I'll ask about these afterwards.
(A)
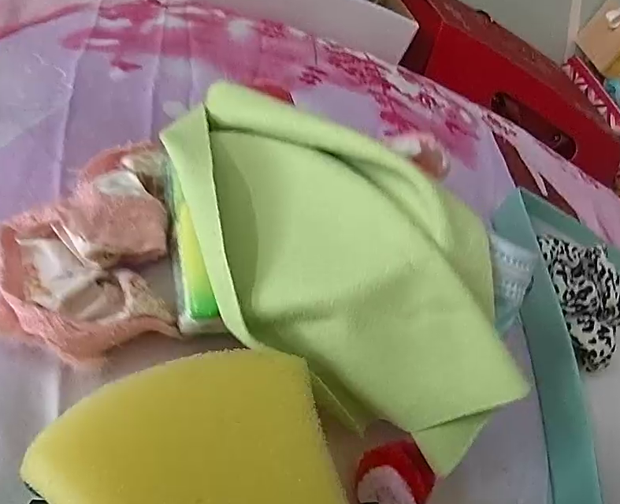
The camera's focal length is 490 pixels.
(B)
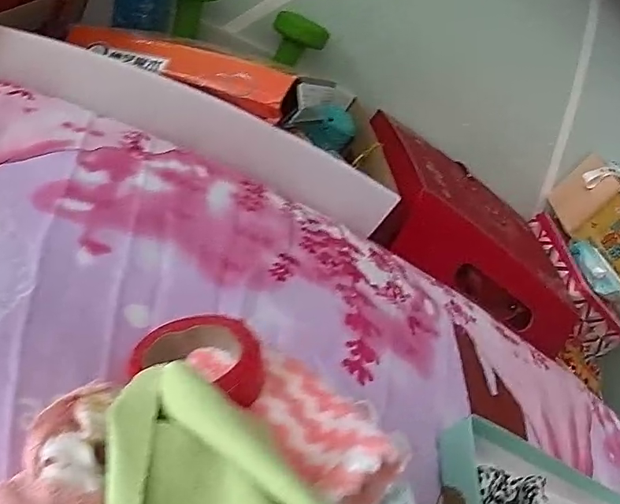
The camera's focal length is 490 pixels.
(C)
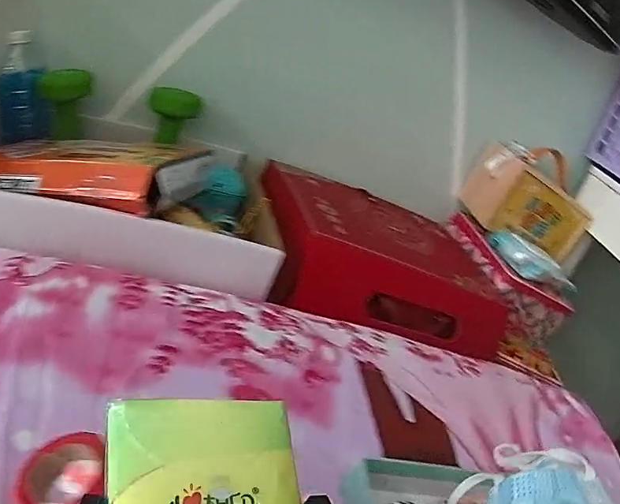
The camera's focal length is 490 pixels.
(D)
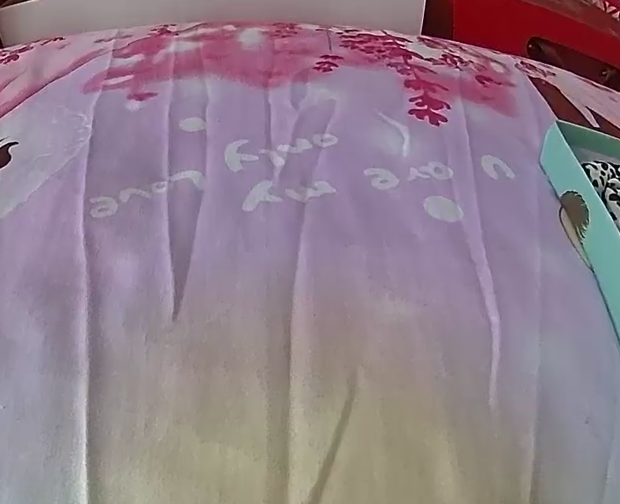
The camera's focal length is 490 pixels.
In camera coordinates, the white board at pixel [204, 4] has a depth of 39cm.
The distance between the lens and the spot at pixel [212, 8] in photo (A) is 35cm.
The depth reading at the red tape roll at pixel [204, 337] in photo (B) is 20cm.
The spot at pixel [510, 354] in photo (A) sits 12cm from the camera.
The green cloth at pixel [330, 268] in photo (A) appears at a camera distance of 13cm.
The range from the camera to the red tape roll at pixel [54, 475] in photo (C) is 19cm.
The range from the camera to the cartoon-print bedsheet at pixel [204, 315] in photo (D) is 16cm.
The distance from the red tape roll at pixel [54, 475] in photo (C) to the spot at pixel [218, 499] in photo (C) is 15cm.
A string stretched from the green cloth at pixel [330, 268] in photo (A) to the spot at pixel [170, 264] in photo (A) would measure 5cm.
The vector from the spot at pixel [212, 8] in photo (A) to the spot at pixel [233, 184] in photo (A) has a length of 28cm.
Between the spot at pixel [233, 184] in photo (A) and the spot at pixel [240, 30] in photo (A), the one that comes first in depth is the spot at pixel [233, 184] in photo (A).
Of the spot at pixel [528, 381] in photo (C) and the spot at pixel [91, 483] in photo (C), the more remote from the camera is the spot at pixel [528, 381] in photo (C).
